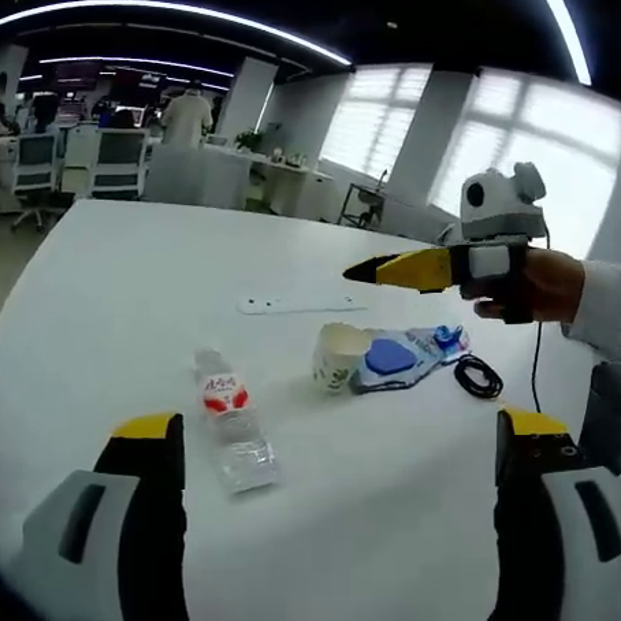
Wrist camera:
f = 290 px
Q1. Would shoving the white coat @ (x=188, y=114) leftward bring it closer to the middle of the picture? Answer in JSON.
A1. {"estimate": "no"}

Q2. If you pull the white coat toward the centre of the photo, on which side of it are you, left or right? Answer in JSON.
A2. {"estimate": "right"}

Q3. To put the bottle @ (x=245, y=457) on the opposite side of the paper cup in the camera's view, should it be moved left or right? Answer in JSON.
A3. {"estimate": "right"}

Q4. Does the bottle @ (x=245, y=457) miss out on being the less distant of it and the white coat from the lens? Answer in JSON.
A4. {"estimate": "no"}

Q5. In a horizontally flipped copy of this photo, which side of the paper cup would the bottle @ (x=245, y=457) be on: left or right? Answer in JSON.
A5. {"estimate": "right"}

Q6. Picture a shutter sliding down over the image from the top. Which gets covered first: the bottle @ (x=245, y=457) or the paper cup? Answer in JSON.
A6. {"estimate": "the paper cup"}

